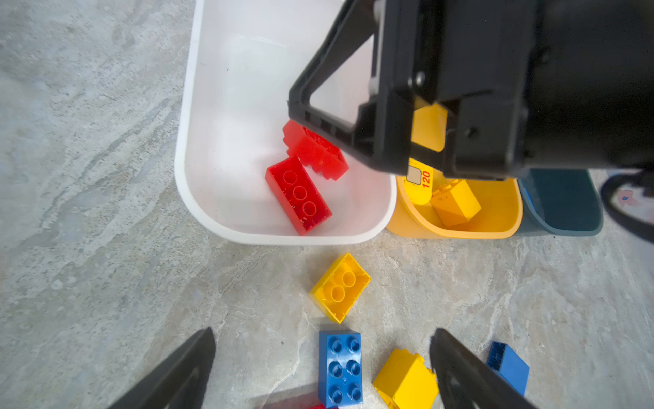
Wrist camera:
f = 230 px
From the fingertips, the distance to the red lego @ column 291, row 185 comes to 13.6 centimetres.
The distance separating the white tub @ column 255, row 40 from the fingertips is 29.4 centimetres.
